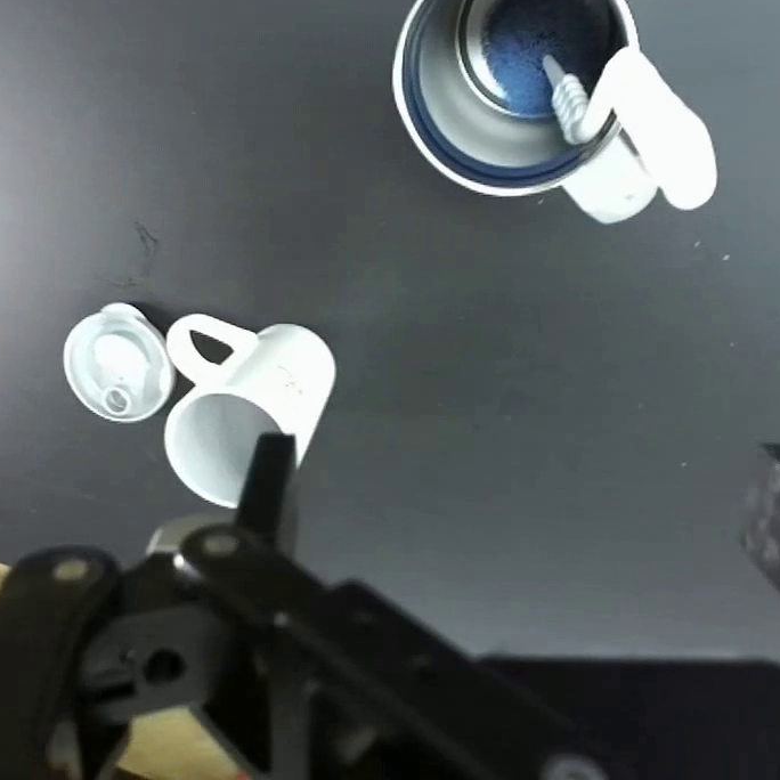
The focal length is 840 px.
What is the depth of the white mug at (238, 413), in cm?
53.1
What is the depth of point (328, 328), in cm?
60.3
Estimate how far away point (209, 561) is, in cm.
11.1
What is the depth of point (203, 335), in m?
0.59
